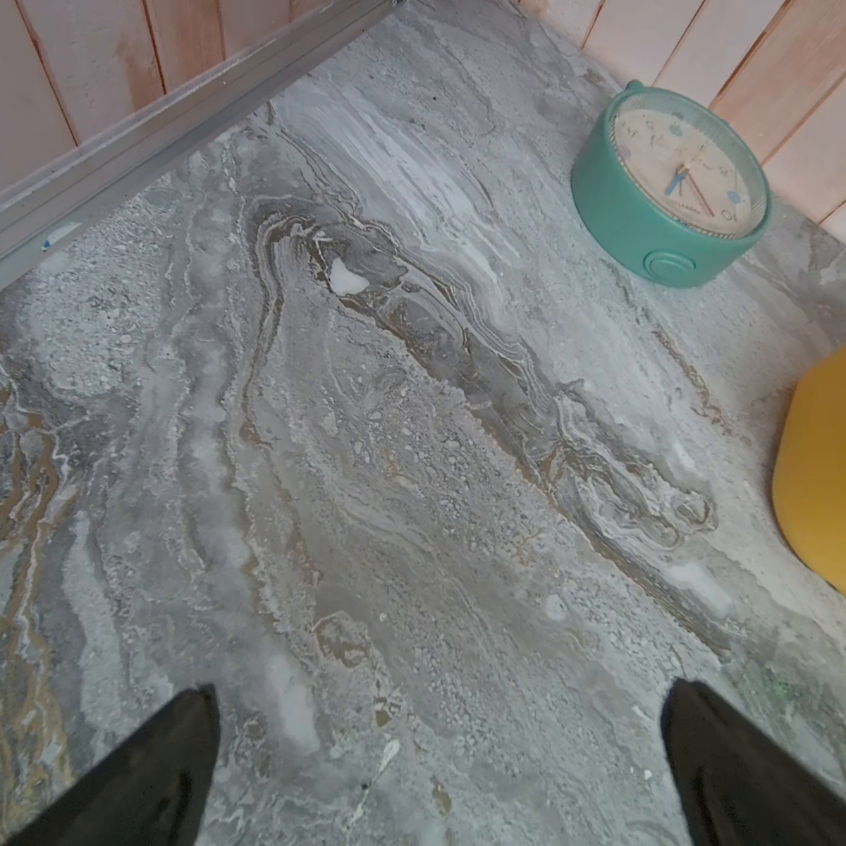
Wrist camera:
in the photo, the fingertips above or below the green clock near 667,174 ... below
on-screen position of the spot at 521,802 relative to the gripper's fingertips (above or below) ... below
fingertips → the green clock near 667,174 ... 12.5 in
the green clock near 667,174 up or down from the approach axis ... up
